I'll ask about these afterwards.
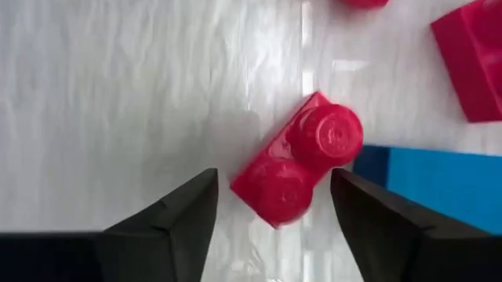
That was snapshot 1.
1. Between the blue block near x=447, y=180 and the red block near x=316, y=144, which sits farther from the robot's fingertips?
blue block
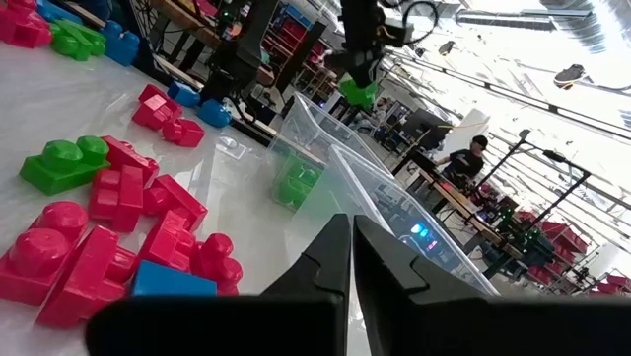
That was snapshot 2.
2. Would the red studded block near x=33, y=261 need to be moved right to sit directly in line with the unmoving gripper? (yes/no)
Yes
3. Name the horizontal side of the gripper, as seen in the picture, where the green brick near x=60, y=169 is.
left
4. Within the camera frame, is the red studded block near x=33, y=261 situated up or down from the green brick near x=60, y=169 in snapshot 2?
down
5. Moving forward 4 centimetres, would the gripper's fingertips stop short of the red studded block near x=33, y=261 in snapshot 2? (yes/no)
Yes
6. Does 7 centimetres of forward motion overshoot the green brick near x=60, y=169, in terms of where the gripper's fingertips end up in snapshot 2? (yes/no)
No
